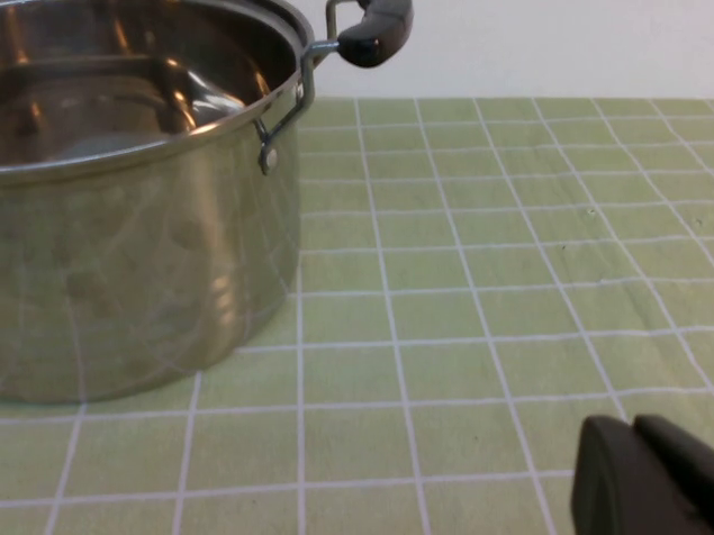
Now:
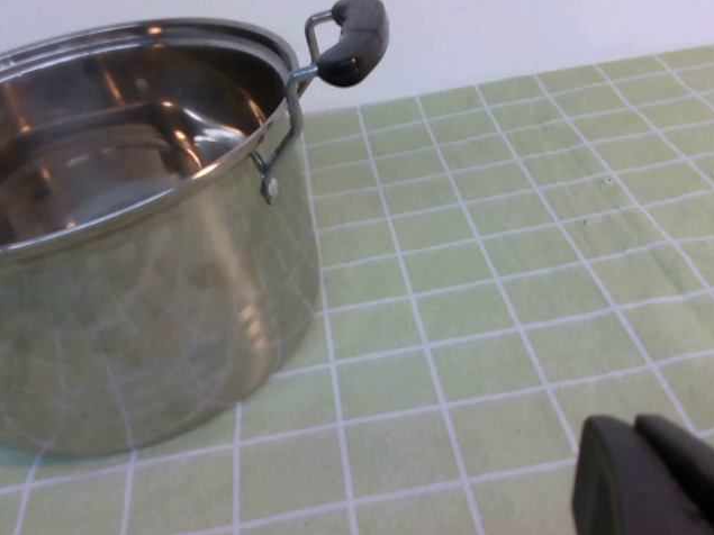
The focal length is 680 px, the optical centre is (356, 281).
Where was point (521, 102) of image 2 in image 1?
[516, 123]
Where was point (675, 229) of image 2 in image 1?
[649, 267]
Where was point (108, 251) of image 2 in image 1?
[97, 191]
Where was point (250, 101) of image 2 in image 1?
[257, 73]
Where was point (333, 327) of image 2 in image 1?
[305, 311]
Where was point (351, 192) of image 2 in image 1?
[339, 182]
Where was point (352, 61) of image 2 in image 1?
[375, 42]
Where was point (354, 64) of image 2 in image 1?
[376, 46]
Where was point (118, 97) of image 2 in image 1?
[124, 45]
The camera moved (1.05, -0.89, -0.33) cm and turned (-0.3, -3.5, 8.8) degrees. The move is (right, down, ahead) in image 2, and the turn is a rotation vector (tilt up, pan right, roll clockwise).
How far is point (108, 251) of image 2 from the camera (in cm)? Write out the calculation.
In image 1: (97, 191)
Lens distortion: small
With the camera's turn undone = (97, 191) rotated by (0.3, 3.5, -8.8) degrees = (133, 226)
Shift in x = 133 - 108 = 25 px
Pixels from centre = 133 - 356 = -223 px
Depth = (focal length * move right - pixels from centre * move ahead) / shift = (680 * 1.05 - (-223) * (-0.33)) / 25 = (714 - 73.59) / 25 = 640.41 / 25 = 25.6 cm
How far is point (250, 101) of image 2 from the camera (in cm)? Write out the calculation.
In image 1: (257, 73)
Lens distortion: small
With the camera's turn undone = (257, 73) rotated by (0.3, 3.5, -8.8) degrees = (268, 85)
Shift in x = 268 - 250 = 18 px
Pixels from centre = 268 - 356 = -88 px
Depth = (focal length * move right - pixels from centre * move ahead) / shift = (680 * 1.05 - (-88) * (-0.33)) / 18 = (714 - 29.04) / 18 = 684.96 / 18 = 38.1 cm
